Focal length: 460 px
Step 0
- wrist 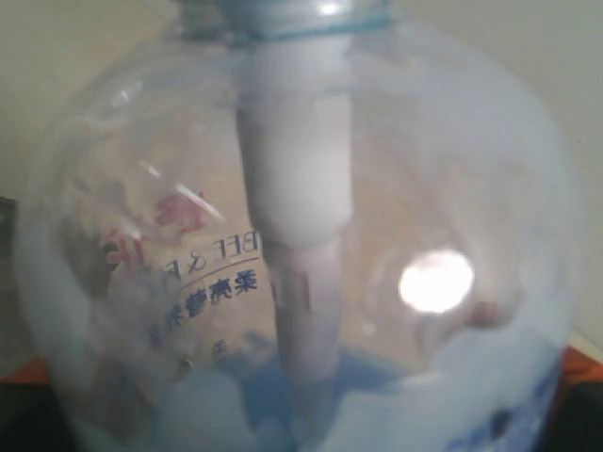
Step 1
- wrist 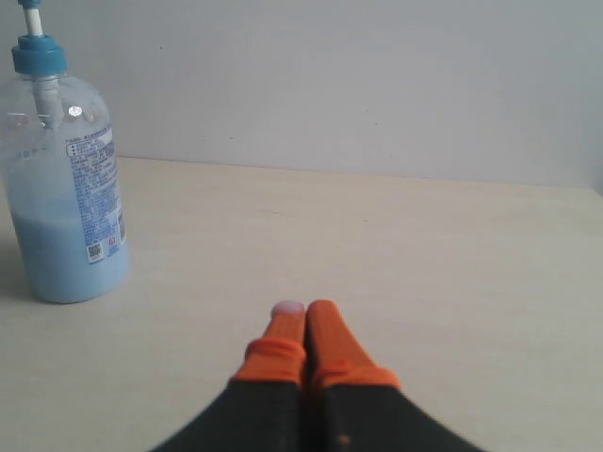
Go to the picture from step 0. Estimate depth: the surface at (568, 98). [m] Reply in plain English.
Estimated at 0.303 metres.
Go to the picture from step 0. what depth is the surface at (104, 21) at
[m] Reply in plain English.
The surface at (104, 21) sits about 0.484 metres away.
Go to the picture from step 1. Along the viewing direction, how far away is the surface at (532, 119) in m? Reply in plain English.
The camera is 0.612 metres from the surface at (532, 119).
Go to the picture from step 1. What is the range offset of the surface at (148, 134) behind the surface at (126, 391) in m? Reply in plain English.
0.329 metres, approximately.
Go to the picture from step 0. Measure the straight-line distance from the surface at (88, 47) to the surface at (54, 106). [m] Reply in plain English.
0.116 metres
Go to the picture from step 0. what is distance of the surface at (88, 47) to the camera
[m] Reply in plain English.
About 0.426 metres from the camera.
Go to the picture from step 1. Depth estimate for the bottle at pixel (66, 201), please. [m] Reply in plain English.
I'd estimate 0.346 metres.
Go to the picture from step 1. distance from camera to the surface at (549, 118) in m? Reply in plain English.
0.610 metres.
